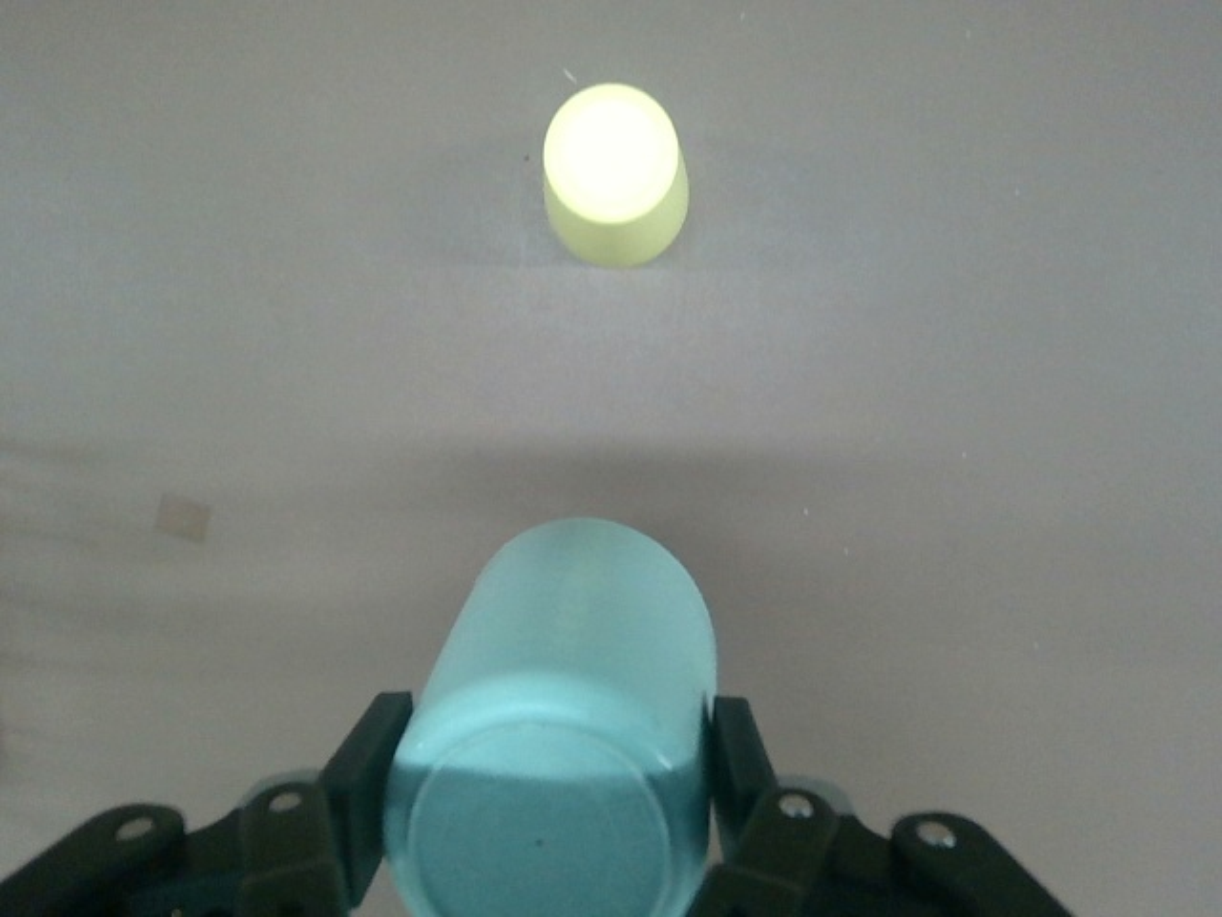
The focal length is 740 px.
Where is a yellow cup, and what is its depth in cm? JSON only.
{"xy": [611, 176], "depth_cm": 30.5}
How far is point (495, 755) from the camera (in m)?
0.121
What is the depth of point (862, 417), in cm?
39.7
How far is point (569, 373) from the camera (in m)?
0.399
